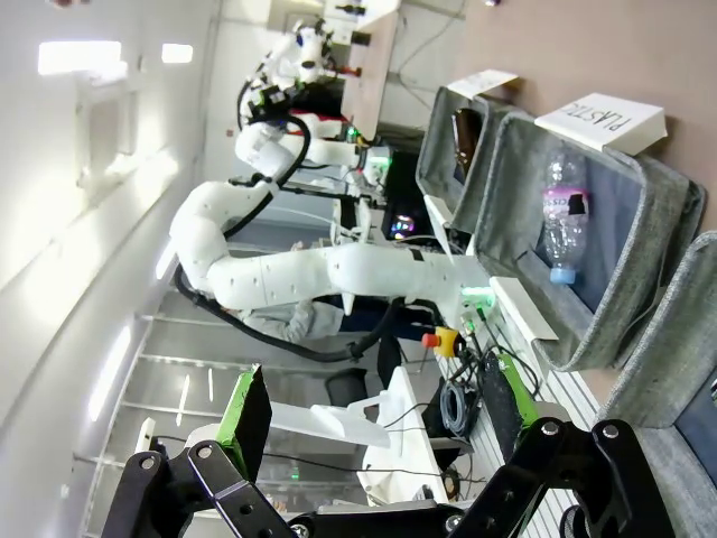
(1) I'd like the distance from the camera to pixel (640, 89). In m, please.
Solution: Maybe 0.328m.
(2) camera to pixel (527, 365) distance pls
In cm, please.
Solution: I'd estimate 66.8cm.
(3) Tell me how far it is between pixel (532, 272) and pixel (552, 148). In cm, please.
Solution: approx 16.3cm
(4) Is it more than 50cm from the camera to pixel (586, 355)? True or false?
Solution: False
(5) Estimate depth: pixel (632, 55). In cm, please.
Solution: It's 33.0cm away.
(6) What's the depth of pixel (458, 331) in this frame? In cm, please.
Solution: Pixel (458, 331) sits about 91.8cm away.
